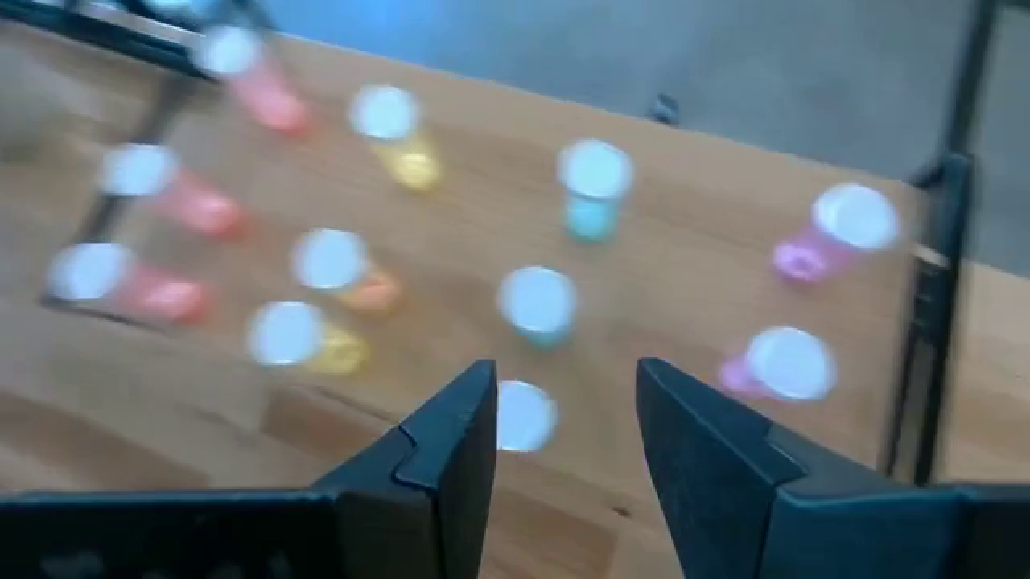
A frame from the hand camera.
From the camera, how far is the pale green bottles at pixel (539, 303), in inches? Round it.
It's roughly 8 in from the lens.
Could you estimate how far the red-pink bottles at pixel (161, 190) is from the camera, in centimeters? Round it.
That's 24 cm.
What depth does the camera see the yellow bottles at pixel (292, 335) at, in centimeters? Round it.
It's about 21 cm away.
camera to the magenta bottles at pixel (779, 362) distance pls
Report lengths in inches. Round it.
Looks like 8 in.
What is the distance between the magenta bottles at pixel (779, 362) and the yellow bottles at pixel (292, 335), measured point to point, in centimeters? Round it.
Looks like 19 cm.
